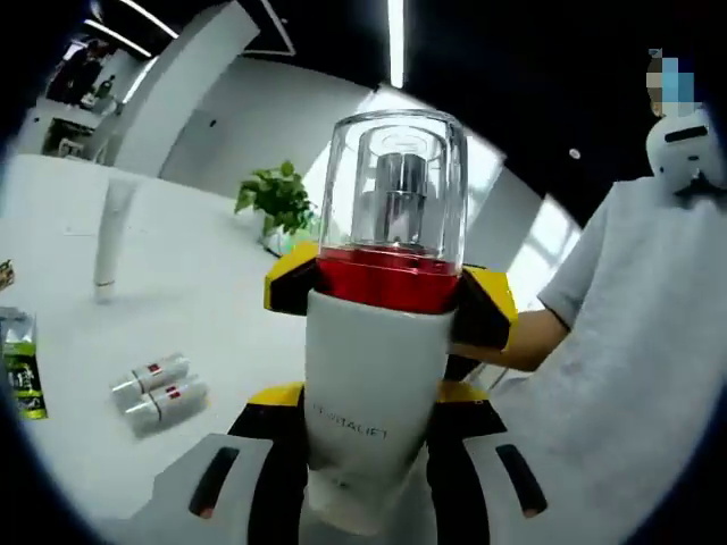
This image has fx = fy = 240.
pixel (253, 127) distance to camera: 87.3 inches
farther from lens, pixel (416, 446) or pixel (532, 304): pixel (532, 304)
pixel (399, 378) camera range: 2.6 inches
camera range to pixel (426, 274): 2.7 inches
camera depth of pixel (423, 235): 2.8 inches
